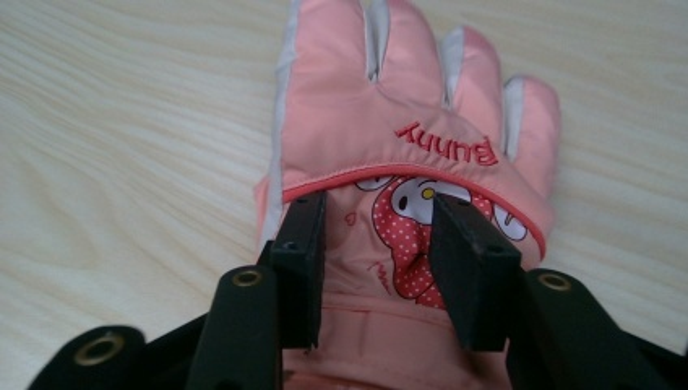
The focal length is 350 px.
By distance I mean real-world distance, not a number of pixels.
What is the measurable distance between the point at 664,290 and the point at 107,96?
260 mm

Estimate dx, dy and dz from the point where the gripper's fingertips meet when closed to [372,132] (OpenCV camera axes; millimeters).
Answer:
(1, -27, 3)

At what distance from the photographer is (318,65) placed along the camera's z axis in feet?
0.418

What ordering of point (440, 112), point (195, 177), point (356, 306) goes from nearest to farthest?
point (356, 306), point (440, 112), point (195, 177)

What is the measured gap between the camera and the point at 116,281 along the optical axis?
0.465 ft

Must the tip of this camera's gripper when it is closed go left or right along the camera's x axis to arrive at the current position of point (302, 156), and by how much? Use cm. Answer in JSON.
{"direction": "left", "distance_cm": 2.2}

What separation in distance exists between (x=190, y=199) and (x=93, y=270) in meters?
0.048

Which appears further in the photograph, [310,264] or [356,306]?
[356,306]

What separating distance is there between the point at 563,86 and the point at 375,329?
149 millimetres

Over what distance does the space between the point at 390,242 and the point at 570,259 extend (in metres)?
0.078

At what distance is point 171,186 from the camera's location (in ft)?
0.522

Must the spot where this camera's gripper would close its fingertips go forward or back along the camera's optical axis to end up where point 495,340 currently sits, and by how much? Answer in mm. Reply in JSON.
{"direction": "back", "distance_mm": 39}

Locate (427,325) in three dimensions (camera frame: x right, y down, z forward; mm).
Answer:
(23, 35, 94)

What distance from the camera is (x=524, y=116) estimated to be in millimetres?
131

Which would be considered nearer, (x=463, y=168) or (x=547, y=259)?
(x=463, y=168)

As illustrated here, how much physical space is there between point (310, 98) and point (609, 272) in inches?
5.02

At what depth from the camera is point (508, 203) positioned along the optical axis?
108mm

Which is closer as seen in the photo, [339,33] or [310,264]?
[310,264]

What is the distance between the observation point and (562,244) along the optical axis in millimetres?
137

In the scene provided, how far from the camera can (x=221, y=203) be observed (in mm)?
154

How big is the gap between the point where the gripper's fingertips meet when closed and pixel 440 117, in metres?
0.042

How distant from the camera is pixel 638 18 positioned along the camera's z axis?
0.181 metres

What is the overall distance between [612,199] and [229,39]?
20.0cm

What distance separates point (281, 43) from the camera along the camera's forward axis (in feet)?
0.628

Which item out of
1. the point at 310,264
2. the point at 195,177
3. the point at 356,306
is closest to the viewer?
the point at 310,264

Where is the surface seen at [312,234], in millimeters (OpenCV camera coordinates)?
(-7, 9, 77)

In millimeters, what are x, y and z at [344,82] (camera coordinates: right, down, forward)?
(0, -40, 125)
